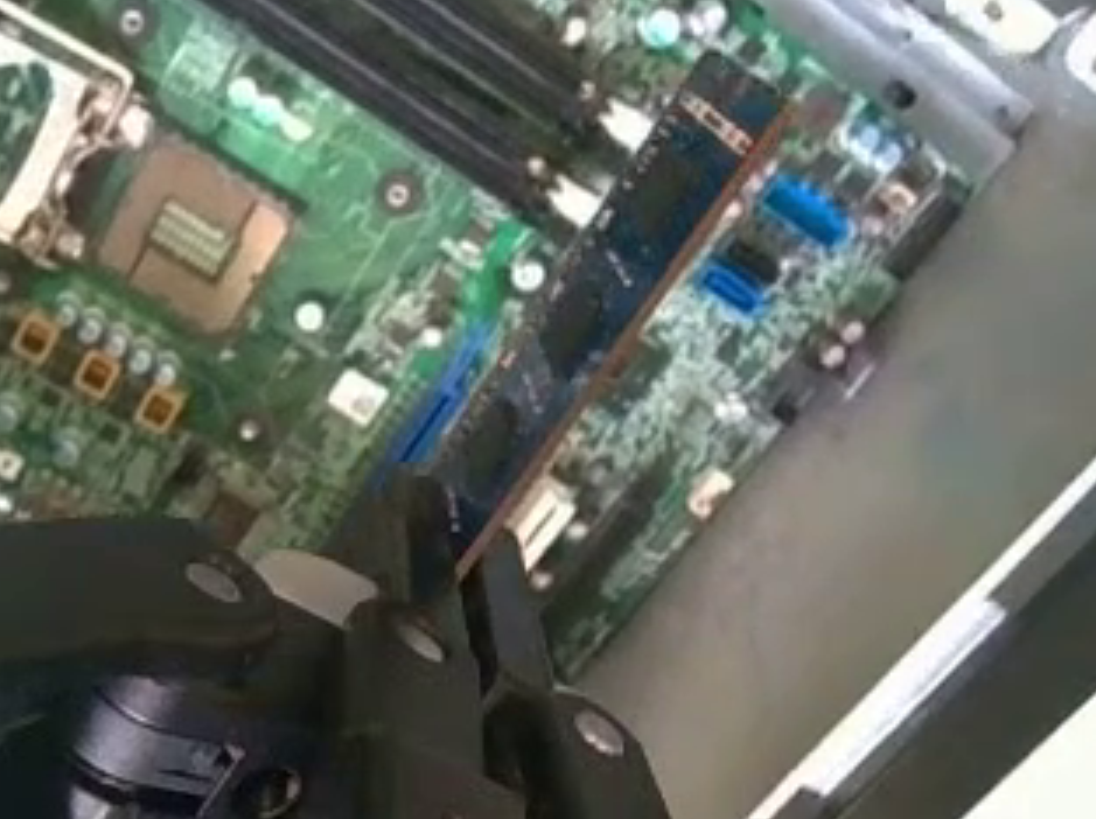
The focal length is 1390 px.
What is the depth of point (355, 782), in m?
0.10
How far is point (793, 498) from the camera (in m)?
0.35
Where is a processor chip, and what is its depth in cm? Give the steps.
Pixel: (194, 236)
Endpoints: (127, 192), (261, 281)
Apparent span = sqrt((261 - 127)^2 + (281 - 192)^2) = 161 px
Physical span: about 4.0 cm
Distance = focal length * physical span / apparent span = 1390 * 4.0 / 161 = 34.5 cm
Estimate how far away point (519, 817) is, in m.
0.10
